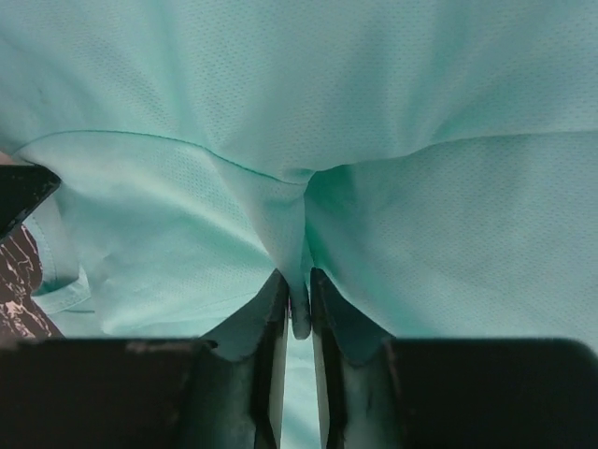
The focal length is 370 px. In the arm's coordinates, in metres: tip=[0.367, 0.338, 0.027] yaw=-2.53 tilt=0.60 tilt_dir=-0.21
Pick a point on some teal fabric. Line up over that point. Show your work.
Teal fabric: pixel (404, 147)
Going straight down, the gripper lands at: (298, 276)
Gap right in the picture: about 0.036 m
Gap up in the picture: about 0.054 m
Picture right, in the arm's axes = (cos(yaw), sin(yaw)) = (cos(-2.53), sin(-2.53)) = (-0.819, -0.574)
Picture up, in the arm's axes = (-sin(yaw), cos(yaw)) = (0.574, -0.819)
Move = gap right * picture right + gap up * picture up = 0.036 * (-0.819, -0.574) + 0.054 * (0.574, -0.819) = (0.002, -0.065) m
Target = tip + move = (0.367, 0.338) + (0.002, -0.065) = (0.369, 0.273) m
Length of the move = sqrt(0.002^2 + (-0.065)^2) = 0.065 m
Lined up already (within 0.02 m)? 0.065 >= 0.02, so no
